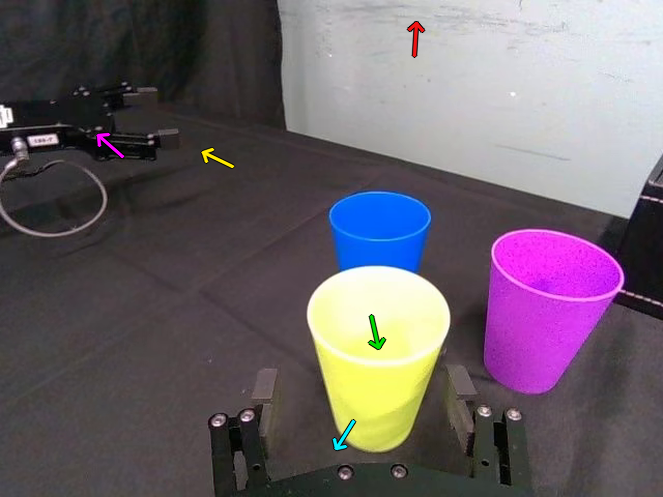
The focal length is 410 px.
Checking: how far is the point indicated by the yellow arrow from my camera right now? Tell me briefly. Estimated at 59.2 cm.
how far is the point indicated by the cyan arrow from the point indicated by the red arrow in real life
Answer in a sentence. It comes to 73.1 cm.
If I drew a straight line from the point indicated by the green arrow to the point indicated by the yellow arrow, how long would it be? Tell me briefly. ~47.0 cm
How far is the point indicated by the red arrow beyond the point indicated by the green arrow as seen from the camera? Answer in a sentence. My estimate is 49.0 cm.
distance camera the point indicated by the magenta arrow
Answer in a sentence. It's about 35.6 cm away.
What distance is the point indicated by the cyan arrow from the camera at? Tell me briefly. Roughly 21.5 cm from the viewpoint.
